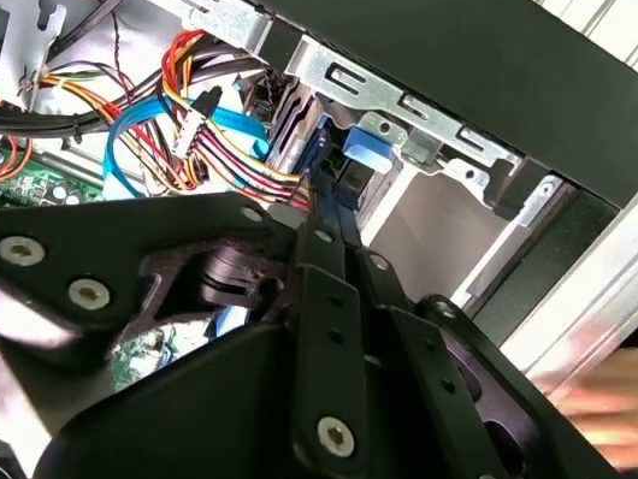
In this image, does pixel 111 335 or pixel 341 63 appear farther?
pixel 341 63

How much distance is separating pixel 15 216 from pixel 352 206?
0.337 ft

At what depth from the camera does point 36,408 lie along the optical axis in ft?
0.200

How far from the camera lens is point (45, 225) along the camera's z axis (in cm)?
7.4

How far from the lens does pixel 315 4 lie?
13.1cm

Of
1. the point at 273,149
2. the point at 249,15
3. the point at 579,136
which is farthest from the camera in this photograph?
the point at 273,149

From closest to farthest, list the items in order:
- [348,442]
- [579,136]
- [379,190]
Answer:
1. [348,442]
2. [579,136]
3. [379,190]

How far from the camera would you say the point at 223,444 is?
0.208ft

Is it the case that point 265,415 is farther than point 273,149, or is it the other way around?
point 273,149

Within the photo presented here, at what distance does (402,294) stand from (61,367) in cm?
7.9

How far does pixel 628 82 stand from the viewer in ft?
0.492

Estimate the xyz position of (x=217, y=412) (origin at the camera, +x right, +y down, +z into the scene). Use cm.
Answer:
(-1.5, 2.5, 6.7)

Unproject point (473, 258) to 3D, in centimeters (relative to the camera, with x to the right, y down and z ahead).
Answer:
(6.1, 0.7, 19.2)

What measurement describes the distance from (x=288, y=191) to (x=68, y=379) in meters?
0.114

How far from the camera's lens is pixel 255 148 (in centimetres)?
23.0

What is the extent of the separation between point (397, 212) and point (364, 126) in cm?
16.6

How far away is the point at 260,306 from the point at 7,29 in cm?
21.5

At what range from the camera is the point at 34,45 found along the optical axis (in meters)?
0.229

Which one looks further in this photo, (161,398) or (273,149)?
(273,149)

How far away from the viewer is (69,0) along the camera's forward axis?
0.269 meters

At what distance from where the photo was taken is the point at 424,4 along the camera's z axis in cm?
13.4

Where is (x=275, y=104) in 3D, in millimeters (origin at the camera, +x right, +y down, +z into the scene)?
(-25, -78, 273)

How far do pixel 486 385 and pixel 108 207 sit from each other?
0.288ft
